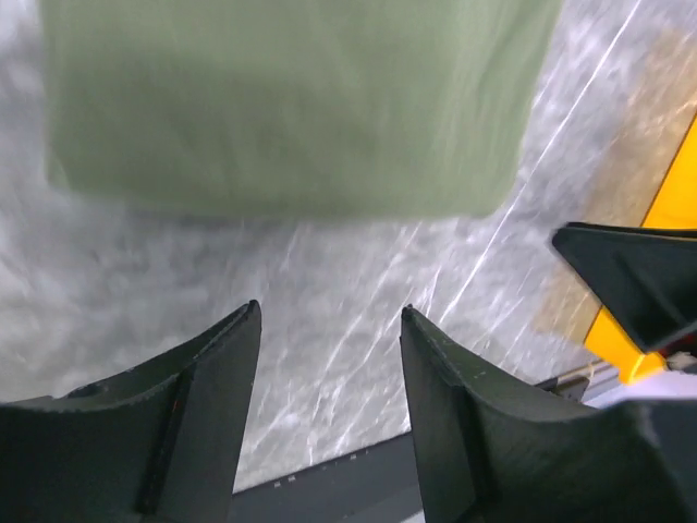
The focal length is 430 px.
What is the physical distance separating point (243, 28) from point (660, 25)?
0.347 meters

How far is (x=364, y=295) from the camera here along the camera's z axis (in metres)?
0.255

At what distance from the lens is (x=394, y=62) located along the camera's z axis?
0.169m

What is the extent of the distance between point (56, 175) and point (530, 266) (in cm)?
33.6

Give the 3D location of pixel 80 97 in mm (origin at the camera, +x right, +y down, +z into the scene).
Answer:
(-87, -54, 137)

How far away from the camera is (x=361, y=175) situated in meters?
0.187

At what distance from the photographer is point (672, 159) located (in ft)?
1.461

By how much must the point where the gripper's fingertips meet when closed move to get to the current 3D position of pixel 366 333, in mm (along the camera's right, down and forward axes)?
(18, 26, 121)

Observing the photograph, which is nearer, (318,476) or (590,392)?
(318,476)

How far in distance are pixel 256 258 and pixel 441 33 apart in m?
0.128

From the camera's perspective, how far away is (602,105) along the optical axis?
322mm

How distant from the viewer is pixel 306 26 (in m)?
0.150

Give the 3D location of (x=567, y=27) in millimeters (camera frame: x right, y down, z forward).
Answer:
(138, -148, 263)

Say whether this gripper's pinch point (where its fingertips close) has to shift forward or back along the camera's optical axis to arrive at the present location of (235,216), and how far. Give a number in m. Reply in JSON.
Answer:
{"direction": "forward", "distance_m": 0.038}

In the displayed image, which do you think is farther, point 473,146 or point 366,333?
point 366,333

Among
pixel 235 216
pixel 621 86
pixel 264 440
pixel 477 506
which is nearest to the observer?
pixel 477 506

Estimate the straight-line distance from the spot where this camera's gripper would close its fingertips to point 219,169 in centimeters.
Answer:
6.8

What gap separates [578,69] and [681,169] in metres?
0.245

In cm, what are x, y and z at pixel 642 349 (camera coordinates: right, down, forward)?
(15.4, 4.4, 21.9)

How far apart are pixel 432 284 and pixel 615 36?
0.218 m

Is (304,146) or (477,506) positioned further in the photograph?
(304,146)

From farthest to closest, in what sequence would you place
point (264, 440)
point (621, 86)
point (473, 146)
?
1. point (621, 86)
2. point (264, 440)
3. point (473, 146)

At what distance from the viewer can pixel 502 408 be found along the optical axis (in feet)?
0.214

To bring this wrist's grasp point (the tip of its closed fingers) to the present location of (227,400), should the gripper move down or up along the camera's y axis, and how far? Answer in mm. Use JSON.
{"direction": "down", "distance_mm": 18}

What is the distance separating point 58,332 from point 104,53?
104mm

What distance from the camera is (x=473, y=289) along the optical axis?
1.051ft

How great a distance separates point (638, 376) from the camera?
0.476 meters
